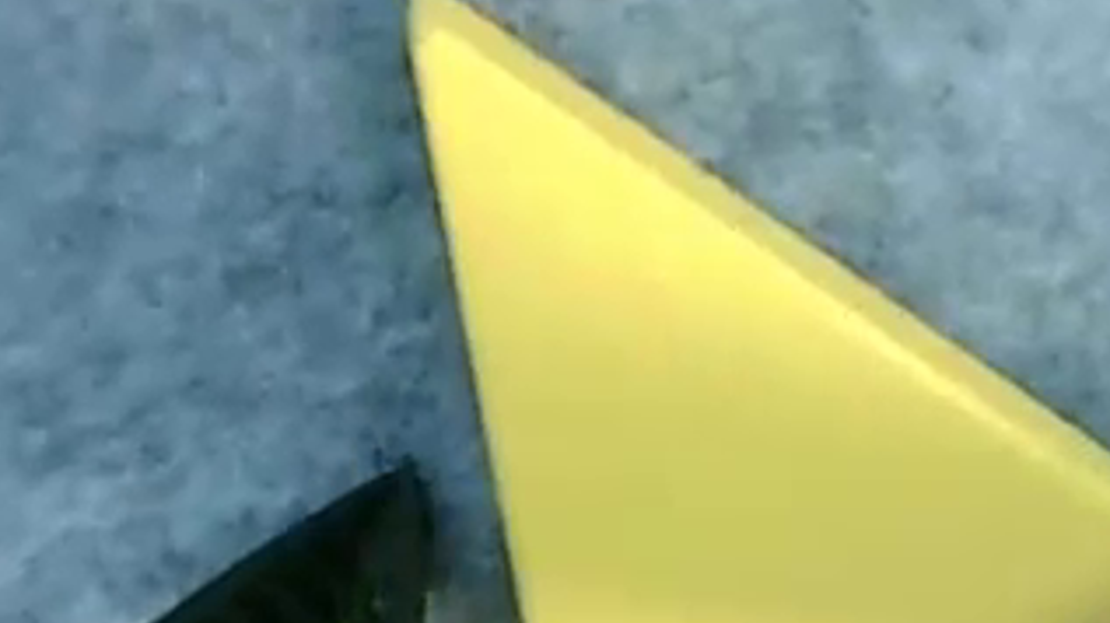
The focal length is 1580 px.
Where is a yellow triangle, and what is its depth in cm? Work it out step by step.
Position in the image: (817, 561)
Endpoints: (507, 530), (1056, 420)
Span in pixels = √((1056 - 507)² + (530 - 420)²) = 560 px
Real span ≈ 3.8 cm
Depth = focal length · real span / span in pixels = 1580 · 3.8 / 560 = 10.7 cm
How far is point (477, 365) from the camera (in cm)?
10.2
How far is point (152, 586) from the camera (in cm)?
11.7
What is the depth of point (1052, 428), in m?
0.109
